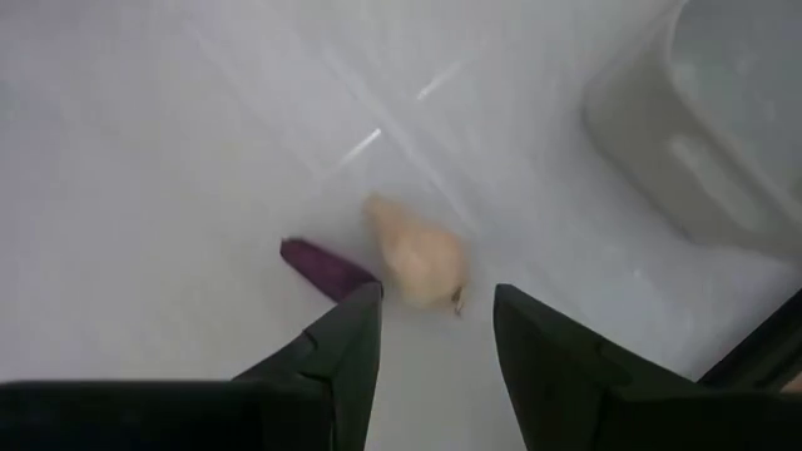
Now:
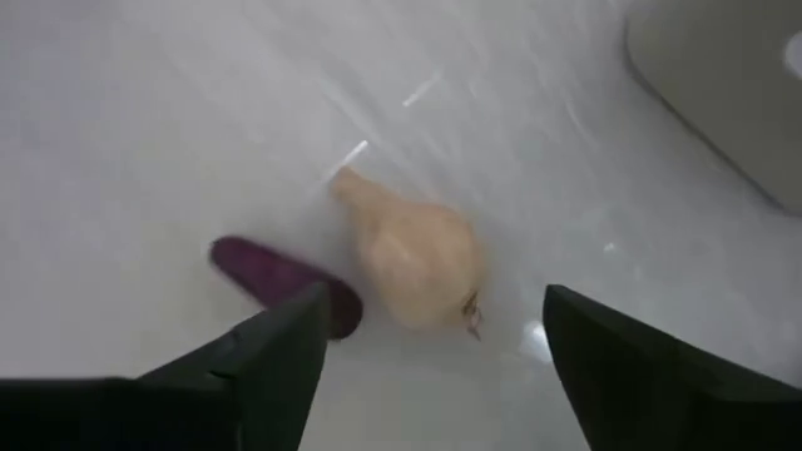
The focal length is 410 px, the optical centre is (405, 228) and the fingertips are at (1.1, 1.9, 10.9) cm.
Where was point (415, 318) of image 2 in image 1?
[419, 303]
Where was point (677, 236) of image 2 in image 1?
[613, 254]
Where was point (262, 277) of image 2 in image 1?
[317, 270]
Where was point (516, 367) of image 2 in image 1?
[486, 339]
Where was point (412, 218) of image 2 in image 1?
[421, 236]
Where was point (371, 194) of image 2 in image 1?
[393, 214]
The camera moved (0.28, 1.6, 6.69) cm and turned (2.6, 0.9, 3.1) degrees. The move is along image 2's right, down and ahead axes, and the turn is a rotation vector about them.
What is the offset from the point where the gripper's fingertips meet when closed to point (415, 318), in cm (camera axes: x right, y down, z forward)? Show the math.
Match in image 1: (419, 303)
Lens distortion: small
With the camera's turn undone = (419, 303) rotated by (-2.6, -0.9, -3.1) degrees = (417, 322)
Shift in y = 322 − 318 = 4 px, too small to triangulate
Estimated depth ≈ 13.3 cm
Right of the camera = (x − centre x) × depth ÷ focal length = (415 − 405) × 13.3 ÷ 410 = 0.3 cm
Down from the camera = (y − centre y) × depth ÷ focal length = (318 − 228) × 13.3 ÷ 410 = 2.9 cm
From the fingertips = (right, down, depth) − fingertips = (0.3, 2.9, 13.3) − (1.1, 1.9, 10.9) = (-0.8, 1.0, 2.4) cm
Would closing now pinch that exact spot? no
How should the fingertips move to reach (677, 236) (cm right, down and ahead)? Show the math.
Match in image 1: (613, 254)
Lens distortion: small
With the camera's turn undone = (613, 254) rotated by (-2.6, -0.9, -3.1) degrees = (607, 261)
Shift in x = 607 − 677 = -70 px
Pixels from centre = 607 − 405 = 202 px
Depth = (focal length × move right − pixels from centre × move ahead) ÷ shift = (410 × 0.28 − 202 × 6.69) ÷ (-70) = (114.8 − 1351.38) ÷ (-70) = -1236.58 ÷ (-70) = 17.7 cm
Right of the camera ≈ 11.9 cm
Down from the camera ≈ 0.3 cm
From the fingertips = (right, down, depth) − fingertips = (11.9, 0.3, 17.7) − (1.1, 1.9, 10.9) = (10.8, -1.6, 6.8) cm
Would closing now pinch that exact spot? no
